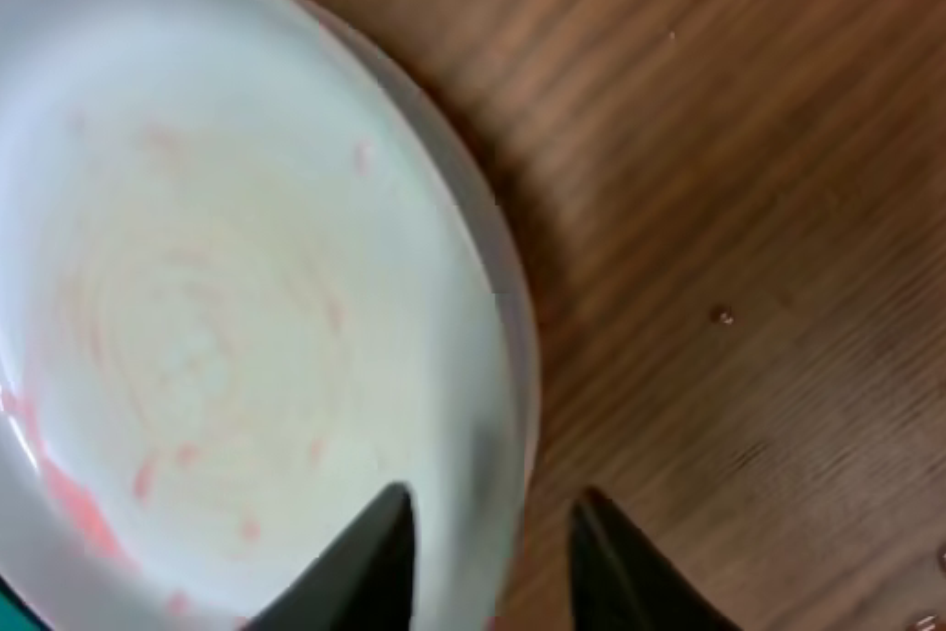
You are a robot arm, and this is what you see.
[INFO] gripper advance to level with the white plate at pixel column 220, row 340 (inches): 3
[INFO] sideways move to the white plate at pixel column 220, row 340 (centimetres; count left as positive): 7
